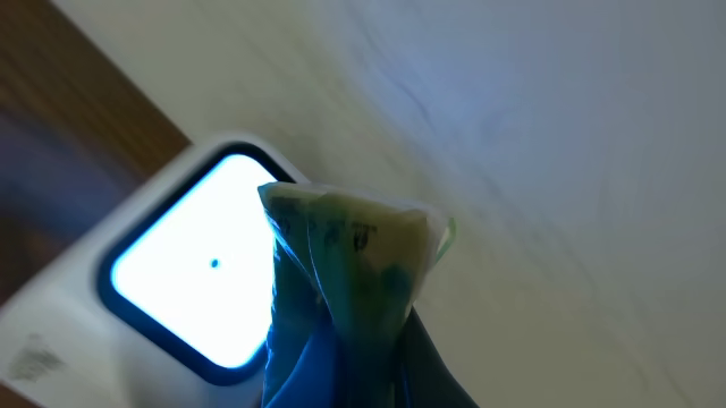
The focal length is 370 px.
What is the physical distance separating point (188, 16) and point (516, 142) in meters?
0.184

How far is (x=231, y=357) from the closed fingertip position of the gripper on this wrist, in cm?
7.2

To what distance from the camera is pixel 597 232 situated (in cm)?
18.6

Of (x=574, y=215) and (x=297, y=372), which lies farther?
(x=574, y=215)

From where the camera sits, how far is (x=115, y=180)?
207 millimetres

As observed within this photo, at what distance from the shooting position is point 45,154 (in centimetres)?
19.0

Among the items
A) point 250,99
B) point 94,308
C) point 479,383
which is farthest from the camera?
point 479,383

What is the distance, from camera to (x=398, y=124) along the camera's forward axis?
19.1 cm

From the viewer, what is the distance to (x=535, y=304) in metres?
0.225

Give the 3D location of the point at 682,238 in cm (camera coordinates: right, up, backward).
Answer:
(15.3, -1.7, -17.3)

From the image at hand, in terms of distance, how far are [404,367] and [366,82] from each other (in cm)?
14.9

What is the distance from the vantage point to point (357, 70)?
18.3cm

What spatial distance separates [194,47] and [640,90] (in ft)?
0.723

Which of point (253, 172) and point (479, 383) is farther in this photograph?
point (479, 383)

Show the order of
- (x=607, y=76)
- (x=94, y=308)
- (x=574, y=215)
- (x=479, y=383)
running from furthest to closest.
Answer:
(x=479, y=383), (x=574, y=215), (x=607, y=76), (x=94, y=308)

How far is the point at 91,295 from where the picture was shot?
0.122 m

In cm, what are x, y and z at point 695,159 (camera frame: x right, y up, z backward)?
(14.2, 1.8, -15.3)

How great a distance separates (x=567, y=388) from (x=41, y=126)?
14.35 inches

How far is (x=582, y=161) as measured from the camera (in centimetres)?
16.9

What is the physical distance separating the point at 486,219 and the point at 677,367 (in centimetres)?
14.7

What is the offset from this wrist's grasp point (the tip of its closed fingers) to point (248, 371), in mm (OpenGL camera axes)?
(-43, -31, -48)

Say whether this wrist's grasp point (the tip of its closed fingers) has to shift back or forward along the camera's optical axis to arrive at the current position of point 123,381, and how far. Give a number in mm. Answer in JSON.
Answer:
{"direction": "forward", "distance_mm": 26}

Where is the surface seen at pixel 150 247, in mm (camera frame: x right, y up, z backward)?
(-79, -17, -138)

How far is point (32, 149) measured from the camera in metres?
0.186

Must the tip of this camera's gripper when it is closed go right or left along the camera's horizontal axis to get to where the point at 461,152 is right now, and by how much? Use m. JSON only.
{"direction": "right", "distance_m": 0.052}

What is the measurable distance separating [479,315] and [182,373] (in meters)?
0.185
